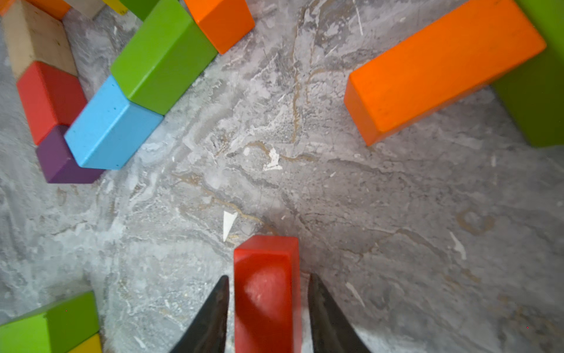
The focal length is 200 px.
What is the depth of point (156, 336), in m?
0.143
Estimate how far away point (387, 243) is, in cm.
10.5
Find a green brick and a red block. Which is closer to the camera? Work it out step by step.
Green brick: pixel (169, 52), depth ~ 11.7 cm
Red block: pixel (53, 101), depth ~ 14.8 cm
Depths: 11.7 < 14.8
Closer: green brick
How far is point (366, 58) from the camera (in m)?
0.113
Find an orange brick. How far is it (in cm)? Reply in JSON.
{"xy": [484, 38], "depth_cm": 7.4}
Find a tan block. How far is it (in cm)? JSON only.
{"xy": [44, 30], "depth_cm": 16.8}
